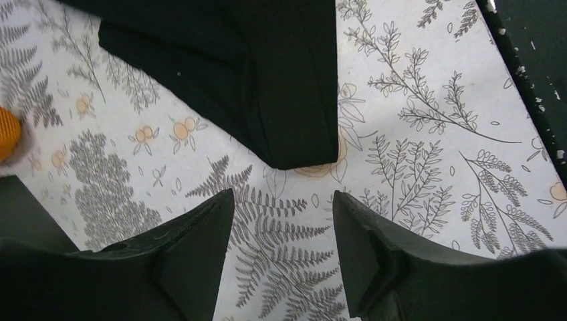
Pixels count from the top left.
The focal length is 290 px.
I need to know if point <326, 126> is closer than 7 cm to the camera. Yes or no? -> no
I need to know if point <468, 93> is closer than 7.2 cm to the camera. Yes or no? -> no
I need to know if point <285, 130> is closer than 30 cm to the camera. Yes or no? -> yes
